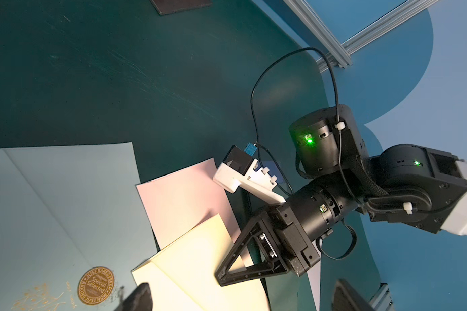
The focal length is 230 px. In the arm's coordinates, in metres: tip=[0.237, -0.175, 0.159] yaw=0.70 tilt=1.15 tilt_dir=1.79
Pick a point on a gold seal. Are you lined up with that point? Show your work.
Gold seal: at (96, 282)
Going straight down, the gripper lands at: (115, 282)
Offset right in the image ≈ -0.014 m
Offset up in the image ≈ 0.000 m
Image right, in the arm's axes = (cos(yaw), sin(yaw)) = (cos(0.70), sin(0.70)) = (0.765, 0.644)
Image up, in the arm's axes = (-sin(yaw), cos(yaw)) = (-0.644, 0.765)
Move = offset right * image right + offset up * image up = -0.014 * (0.765, 0.644) + 0.000 * (-0.644, 0.765) = (-0.011, -0.009) m
New position = tip + move = (0.237, -0.175) + (-0.011, -0.009) = (0.226, -0.184) m
Length of the move = sqrt((-0.011)^2 + (-0.009)^2) = 0.014 m
Lined up (within 0.02 m)? 0.014 < 0.02, so yes
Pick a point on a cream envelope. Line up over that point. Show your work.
Cream envelope: at (188, 261)
Going straight down, the gripper lands at: (115, 282)
Offset right in the image ≈ 0.068 m
Offset up in the image ≈ 0.019 m
Image right, in the arm's axes = (cos(yaw), sin(yaw)) = (cos(0.70), sin(0.70)) = (0.765, 0.644)
Image up, in the arm's axes = (-sin(yaw), cos(yaw)) = (-0.644, 0.765)
Move = offset right * image right + offset up * image up = 0.068 * (0.765, 0.644) + 0.019 * (-0.644, 0.765) = (0.040, 0.058) m
New position = tip + move = (0.237, -0.175) + (0.040, 0.058) = (0.277, -0.117) m
Length of the move = sqrt(0.040^2 + 0.058^2) = 0.070 m
Already lined up (within 0.02 m)? 0.070 >= 0.02, so no
